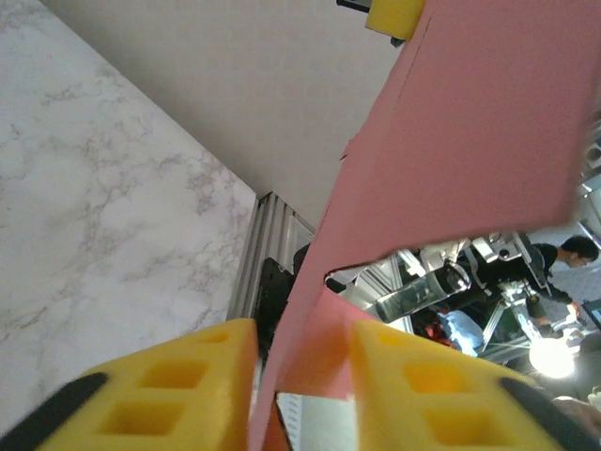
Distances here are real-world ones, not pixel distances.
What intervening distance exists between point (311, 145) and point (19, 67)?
1.666 ft

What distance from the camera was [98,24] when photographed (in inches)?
25.83

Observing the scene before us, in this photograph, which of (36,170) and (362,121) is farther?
(362,121)

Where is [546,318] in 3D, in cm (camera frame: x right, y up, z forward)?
(196.9, -75.8, 290.4)

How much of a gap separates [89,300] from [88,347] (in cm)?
5.2

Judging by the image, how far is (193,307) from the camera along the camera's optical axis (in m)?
0.506

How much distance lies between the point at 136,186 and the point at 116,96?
7.49 inches

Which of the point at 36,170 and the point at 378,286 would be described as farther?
the point at 378,286

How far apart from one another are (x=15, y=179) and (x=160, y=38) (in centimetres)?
40.0

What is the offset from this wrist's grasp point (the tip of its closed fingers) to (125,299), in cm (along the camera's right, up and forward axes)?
(-20.7, -5.9, 33.8)

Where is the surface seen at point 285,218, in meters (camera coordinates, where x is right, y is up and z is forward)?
(-0.031, 0.013, 0.849)

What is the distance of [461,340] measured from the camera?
1458 mm

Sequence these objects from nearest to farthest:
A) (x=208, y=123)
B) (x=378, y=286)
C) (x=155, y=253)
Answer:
(x=155, y=253)
(x=208, y=123)
(x=378, y=286)

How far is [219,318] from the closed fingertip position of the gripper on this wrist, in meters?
0.464

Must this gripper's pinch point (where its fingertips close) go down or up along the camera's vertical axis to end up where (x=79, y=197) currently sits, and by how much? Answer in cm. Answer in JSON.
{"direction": "up", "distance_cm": 6.3}

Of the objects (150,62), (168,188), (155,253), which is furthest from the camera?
(150,62)

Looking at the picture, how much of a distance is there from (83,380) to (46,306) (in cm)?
37.3

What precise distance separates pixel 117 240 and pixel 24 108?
0.206 m

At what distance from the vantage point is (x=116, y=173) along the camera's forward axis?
526 millimetres

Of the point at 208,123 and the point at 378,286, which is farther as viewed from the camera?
the point at 378,286

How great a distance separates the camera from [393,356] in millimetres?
71

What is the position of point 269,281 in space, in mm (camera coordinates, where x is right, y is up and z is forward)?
(-54, -102, 655)

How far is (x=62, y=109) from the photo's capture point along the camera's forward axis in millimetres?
511

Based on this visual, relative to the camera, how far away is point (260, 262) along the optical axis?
0.683 meters

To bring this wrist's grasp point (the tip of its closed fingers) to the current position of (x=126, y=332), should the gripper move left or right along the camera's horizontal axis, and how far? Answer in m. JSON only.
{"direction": "left", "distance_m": 0.196}

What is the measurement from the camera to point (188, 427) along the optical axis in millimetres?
51

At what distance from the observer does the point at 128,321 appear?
42.0 centimetres
